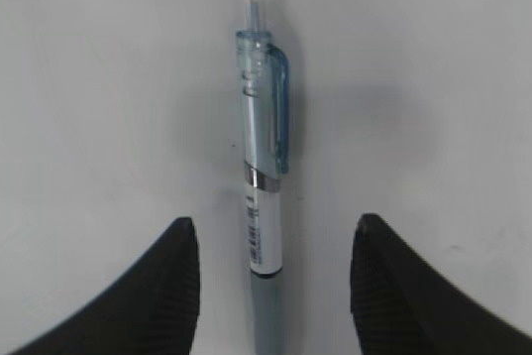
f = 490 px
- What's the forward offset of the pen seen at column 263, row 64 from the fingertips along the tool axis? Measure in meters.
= 0.042
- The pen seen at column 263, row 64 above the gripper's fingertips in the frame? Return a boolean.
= true
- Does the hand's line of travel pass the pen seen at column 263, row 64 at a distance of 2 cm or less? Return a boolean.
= false
